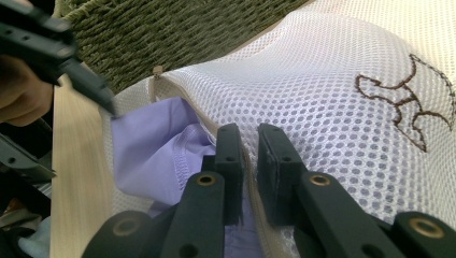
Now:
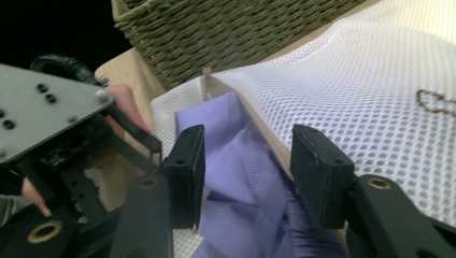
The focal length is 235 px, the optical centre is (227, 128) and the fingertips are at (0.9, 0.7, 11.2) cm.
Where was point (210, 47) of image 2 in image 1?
[161, 49]
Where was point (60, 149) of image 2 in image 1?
out of view
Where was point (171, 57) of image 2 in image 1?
[120, 62]
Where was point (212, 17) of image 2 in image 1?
[159, 18]
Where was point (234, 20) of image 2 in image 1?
[184, 20]
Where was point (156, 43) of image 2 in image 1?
[101, 48]
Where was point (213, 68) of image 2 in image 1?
[166, 68]
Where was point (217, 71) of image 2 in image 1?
[169, 70]
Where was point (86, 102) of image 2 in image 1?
out of view
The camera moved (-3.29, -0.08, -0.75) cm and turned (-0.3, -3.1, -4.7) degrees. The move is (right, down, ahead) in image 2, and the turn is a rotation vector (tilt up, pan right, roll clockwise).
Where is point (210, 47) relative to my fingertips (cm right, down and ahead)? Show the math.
In image 1: (161, 49)
Lens distortion: small
Corrected for the turn = (161, 49) rotated by (0.3, 3.1, 4.7) degrees = (181, 44)
Disparity in x = 181 - 210 = -29 px
Pixels from centre = 181 - 227 = -46 px
Depth = (focal length * move right - pixels from centre * move ahead) / disparity = (235 * (-3.29) - (-46) * (-0.75)) / (-29) = (-773.15 - 34.5) / (-29) = -807.65 / (-29) = 27.8 cm
Right of the camera = (x - centre x) * depth / focal length = (210 - 227) * 27.8 / 235 = -2.0 cm
Down from the camera = (y - centre y) * depth / focal length = (47 - 128) * 27.8 / 235 = -9.6 cm
From the fingertips = (right, down, depth) - fingertips = (-2.0, -9.6, 27.8) - (0.9, 0.7, 11.2) = (-2.9, -10.3, 16.6) cm
Between the fingers? no
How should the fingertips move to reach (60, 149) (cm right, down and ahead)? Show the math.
In image 1: out of view, so can't triangulate
Estimated depth: about 15.8 cm
Right of the camera: about -11.4 cm
Down from the camera: about 1.5 cm
From the fingertips = (right, down, depth) - fingertips = (-11.4, 1.5, 15.8) - (0.9, 0.7, 11.2) = (-12.3, 0.8, 4.6) cm
Between the fingers? no
